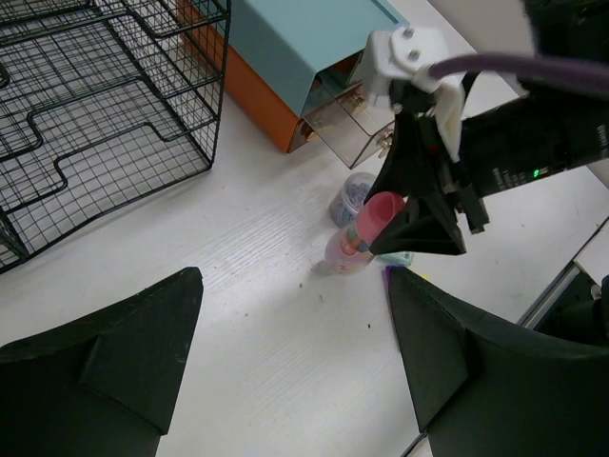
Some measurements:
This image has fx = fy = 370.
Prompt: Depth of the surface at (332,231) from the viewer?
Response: 47.1cm

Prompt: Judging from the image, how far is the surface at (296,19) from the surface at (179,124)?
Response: 19.2cm

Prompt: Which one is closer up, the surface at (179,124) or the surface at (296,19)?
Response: the surface at (296,19)

